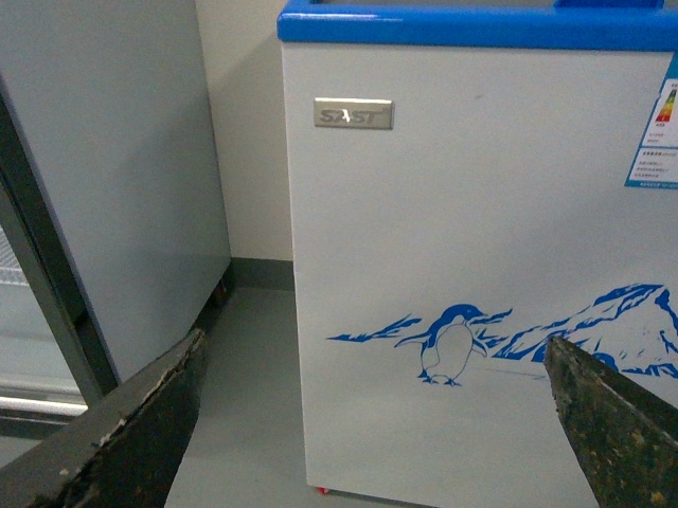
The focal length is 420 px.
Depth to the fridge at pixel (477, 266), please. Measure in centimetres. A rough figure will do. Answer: The camera is 44 centimetres from the fridge at pixel (477, 266).
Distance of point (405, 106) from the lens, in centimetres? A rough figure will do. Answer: I'd say 37 centimetres.
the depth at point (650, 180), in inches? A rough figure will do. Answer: About 14 inches from the camera.
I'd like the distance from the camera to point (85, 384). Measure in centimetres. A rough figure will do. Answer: Around 67 centimetres.
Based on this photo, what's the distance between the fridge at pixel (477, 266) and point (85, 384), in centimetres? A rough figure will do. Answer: The distance is about 63 centimetres.
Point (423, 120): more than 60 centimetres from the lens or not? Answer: nope
